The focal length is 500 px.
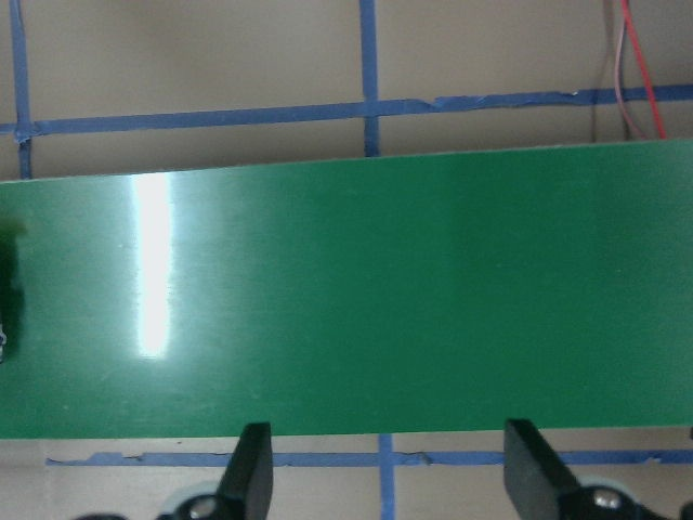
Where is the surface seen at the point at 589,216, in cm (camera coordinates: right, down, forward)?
(12.4, -2.3, 26.0)

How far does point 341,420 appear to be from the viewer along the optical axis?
0.275m

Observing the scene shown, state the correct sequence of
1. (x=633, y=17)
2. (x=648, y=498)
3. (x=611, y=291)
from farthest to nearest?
(x=648, y=498) → (x=633, y=17) → (x=611, y=291)

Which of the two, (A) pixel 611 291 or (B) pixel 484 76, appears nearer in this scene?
(A) pixel 611 291

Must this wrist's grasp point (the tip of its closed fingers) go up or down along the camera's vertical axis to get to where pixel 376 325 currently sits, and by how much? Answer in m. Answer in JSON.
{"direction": "up", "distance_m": 0.022}

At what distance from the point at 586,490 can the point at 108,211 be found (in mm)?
263

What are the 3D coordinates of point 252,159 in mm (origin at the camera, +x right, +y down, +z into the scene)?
(-65, -68, 342)

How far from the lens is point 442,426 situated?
0.888ft

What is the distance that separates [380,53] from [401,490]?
297 mm

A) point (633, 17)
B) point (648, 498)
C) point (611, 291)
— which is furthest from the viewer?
point (648, 498)

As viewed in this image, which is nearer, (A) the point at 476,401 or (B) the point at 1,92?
(A) the point at 476,401

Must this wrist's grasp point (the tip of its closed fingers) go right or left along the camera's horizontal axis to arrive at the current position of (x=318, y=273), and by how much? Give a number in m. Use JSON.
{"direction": "left", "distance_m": 0.028}

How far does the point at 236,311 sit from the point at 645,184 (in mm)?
225

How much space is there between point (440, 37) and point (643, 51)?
128 mm

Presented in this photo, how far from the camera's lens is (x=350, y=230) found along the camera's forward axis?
0.270 metres

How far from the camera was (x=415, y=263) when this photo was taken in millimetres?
268

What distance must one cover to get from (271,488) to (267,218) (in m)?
0.154

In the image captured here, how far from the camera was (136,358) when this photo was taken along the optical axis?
0.283 metres

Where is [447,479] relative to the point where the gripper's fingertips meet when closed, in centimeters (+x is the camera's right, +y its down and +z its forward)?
(5.7, 9.4, 18.8)

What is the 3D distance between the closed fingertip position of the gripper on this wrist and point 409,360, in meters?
0.113

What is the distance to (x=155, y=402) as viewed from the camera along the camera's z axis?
284 mm

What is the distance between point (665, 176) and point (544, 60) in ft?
0.373

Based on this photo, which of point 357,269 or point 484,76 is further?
point 484,76

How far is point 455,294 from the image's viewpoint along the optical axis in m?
0.267

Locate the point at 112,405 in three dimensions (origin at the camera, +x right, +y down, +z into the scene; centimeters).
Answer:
(-13.4, 8.3, 28.6)

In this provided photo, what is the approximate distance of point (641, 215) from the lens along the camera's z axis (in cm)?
25.8

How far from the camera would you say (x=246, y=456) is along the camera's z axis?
0.130m
